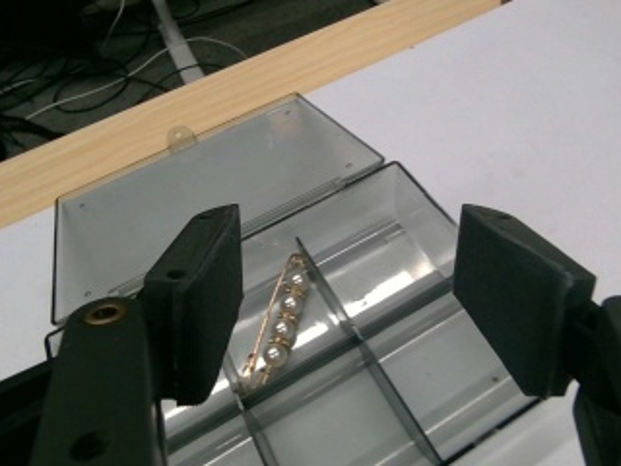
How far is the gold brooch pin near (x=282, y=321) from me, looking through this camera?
~8.4 in.
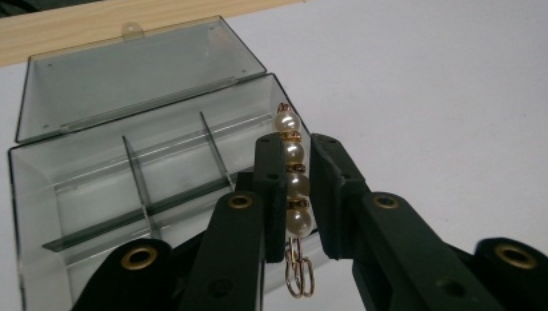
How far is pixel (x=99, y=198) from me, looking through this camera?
~8.2 in.
